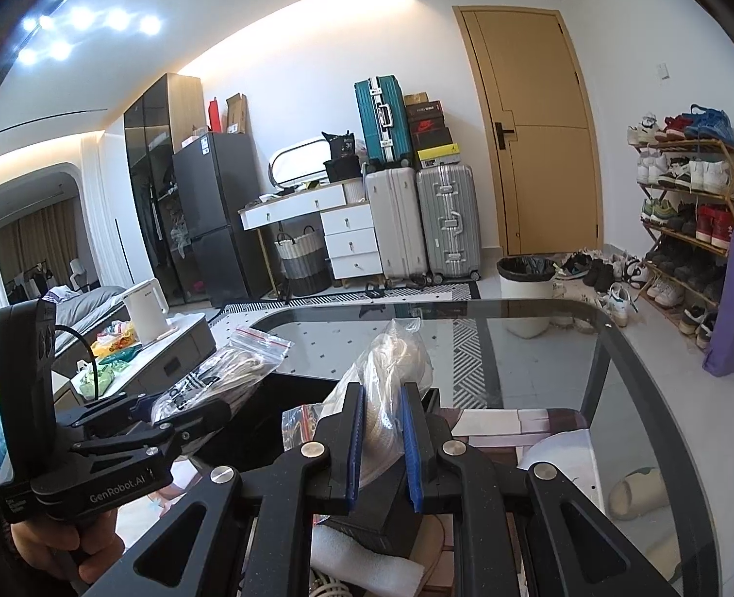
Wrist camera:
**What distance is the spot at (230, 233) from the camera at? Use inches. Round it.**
Estimated at 82 in.

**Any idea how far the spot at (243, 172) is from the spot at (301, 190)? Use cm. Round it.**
71 cm or so.

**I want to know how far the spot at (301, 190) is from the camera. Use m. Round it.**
1.94 m from the camera.

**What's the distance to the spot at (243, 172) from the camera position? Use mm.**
It's about 2202 mm away.

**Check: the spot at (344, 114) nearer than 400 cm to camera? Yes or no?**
Yes.

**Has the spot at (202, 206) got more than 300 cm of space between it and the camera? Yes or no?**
No.

